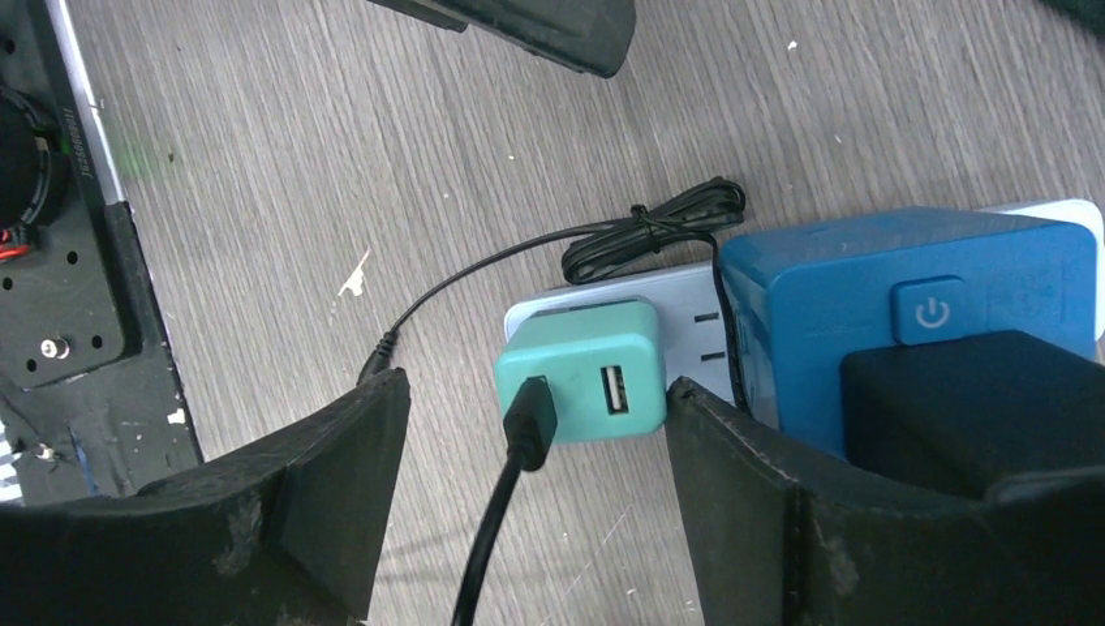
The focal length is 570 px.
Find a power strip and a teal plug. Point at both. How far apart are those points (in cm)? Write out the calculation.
Power strip: at (676, 287), depth ≈ 18.1 cm
Teal plug: at (585, 346), depth ≈ 14.1 cm
Difference in the image plane ≈ 3.6 cm
Depth difference = 18.1 - 14.1 = 4.0 cm
Straight-line distance = √(difference in the image plane² + depth difference²) = √(3.6² + 4.0²) = 5.4 cm
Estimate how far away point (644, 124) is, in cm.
20.7
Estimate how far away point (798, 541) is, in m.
0.073
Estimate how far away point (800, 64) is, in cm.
19.5
